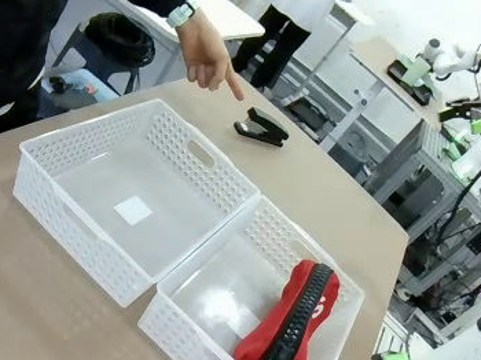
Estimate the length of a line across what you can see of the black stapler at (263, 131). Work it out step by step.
Physical span ≈ 8.6 cm
Opposite edges: (247, 121), (282, 142)
Span in the image = √((282 - 247)² + (142 - 121)²) = 41 px
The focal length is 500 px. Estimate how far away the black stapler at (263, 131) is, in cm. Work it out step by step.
Depth = focal length · physical span / span in the image = 500 · 8.6 / 41 = 104.9 cm
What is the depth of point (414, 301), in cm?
265.0
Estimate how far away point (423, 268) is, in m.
2.632
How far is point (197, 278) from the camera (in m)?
0.640
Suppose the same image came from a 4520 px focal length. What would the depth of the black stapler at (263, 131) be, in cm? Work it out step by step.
Depth = focal length · physical span / span in the image = 4520 · 8.6 / 41 = 948.1 cm
